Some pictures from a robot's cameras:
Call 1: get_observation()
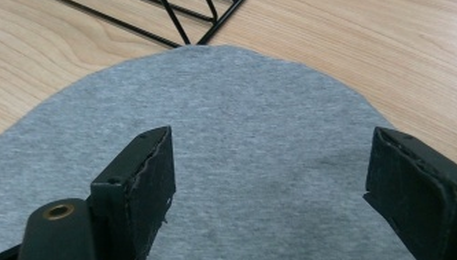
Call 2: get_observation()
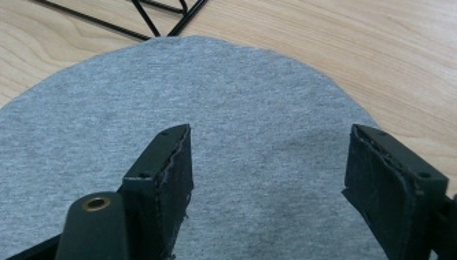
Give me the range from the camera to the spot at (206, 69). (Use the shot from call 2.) It's roughly 18.0 cm from the lens.
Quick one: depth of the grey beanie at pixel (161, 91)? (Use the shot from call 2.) Estimated at 17.4 cm.
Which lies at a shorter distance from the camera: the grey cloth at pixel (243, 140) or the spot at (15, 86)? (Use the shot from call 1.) The grey cloth at pixel (243, 140), it seems.
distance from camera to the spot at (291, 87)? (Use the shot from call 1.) Close to 17.2 cm.
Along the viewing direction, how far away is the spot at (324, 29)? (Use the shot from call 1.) That's 20.8 cm.
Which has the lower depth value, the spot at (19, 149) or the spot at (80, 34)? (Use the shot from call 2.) The spot at (19, 149) is closest.
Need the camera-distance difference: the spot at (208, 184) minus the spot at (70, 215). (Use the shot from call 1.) The gap is 8.3 cm.
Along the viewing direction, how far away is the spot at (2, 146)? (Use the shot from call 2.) I'd say 15.7 cm.
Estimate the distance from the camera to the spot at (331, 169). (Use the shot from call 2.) It's about 14.6 cm away.
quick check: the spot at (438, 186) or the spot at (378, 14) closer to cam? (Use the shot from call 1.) That's the spot at (438, 186).
